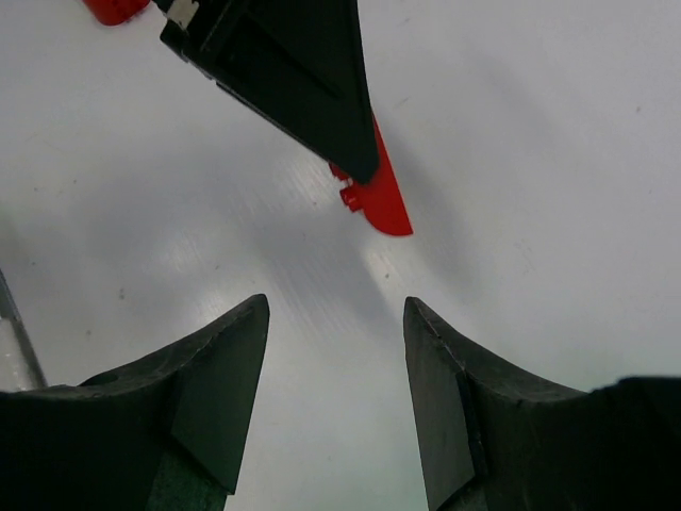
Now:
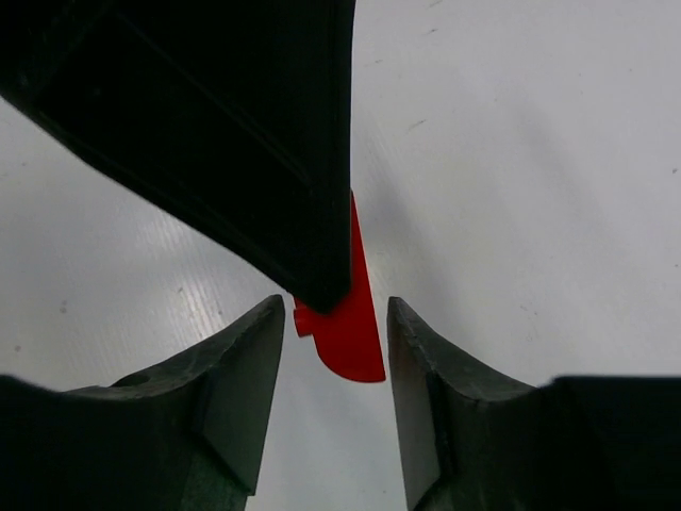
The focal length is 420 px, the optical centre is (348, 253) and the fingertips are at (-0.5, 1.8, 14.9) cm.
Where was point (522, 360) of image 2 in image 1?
[522, 293]
